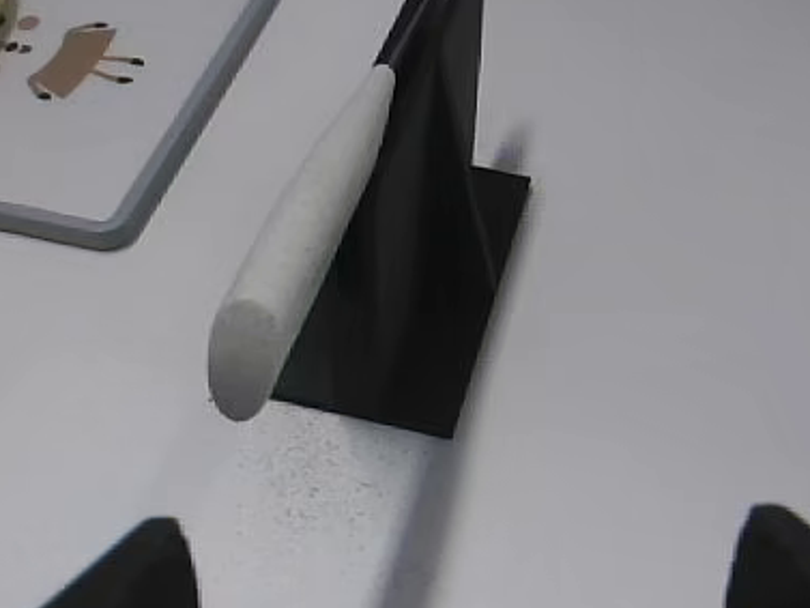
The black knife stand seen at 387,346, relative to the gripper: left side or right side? left
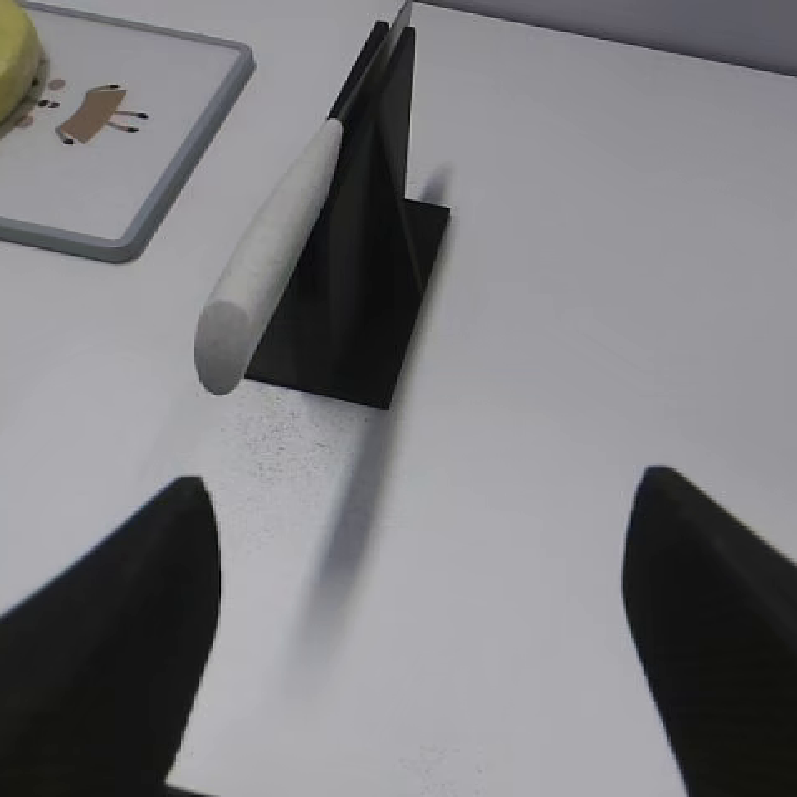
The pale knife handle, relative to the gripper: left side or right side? left
